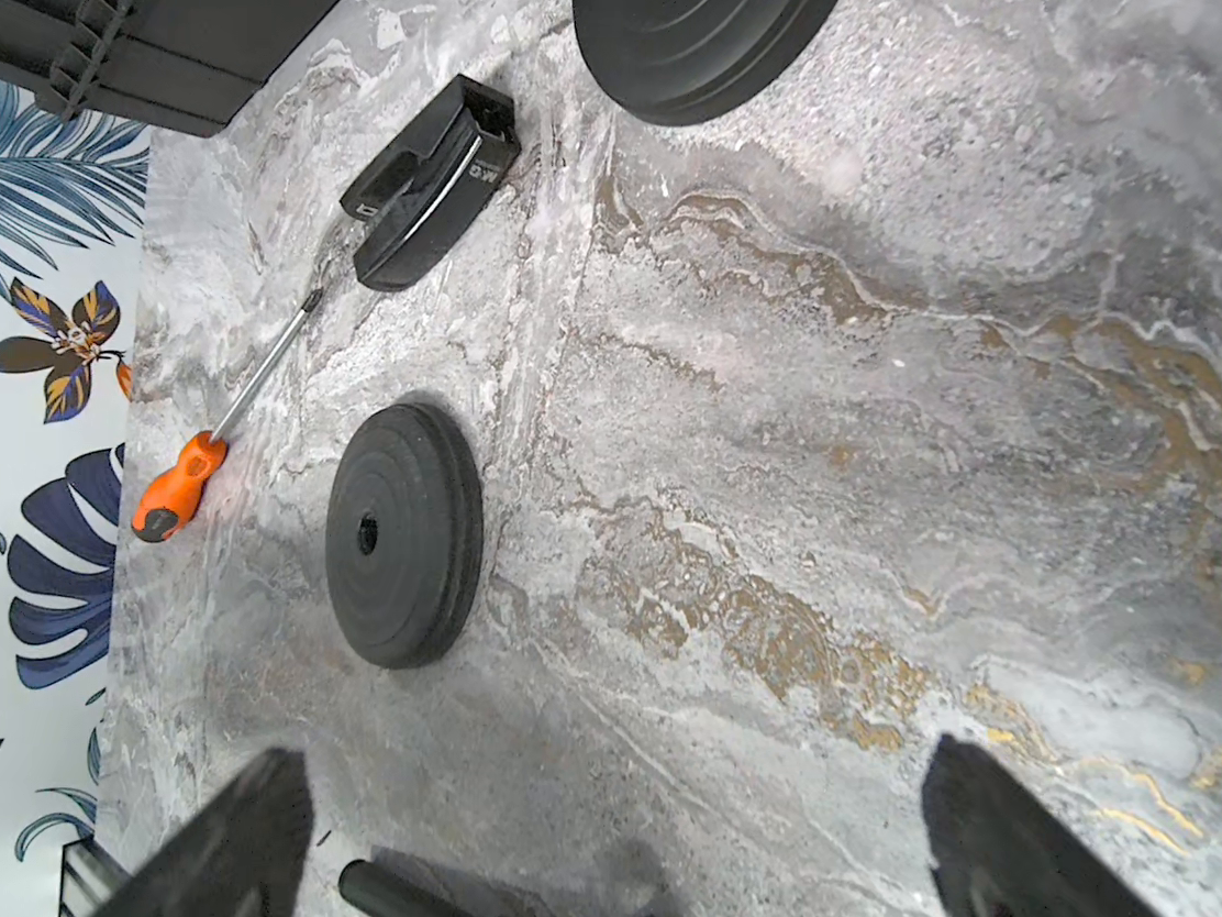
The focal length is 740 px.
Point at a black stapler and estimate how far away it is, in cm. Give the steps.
Position in the image: (428, 185)
Edges: (354, 267), (508, 97)
Apparent size = √((508 - 354)² + (267 - 97)²) = 229 px
True size ≈ 10.4 cm
Depth = focal length × true size / apparent size = 740 × 10.4 / 229 = 33.6 cm
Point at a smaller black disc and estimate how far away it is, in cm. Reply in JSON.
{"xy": [406, 497], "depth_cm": 31.8}
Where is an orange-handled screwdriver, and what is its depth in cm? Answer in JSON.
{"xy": [170, 501], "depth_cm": 51.6}
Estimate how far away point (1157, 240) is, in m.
0.158
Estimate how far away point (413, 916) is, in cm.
28.3
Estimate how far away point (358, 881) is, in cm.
31.7
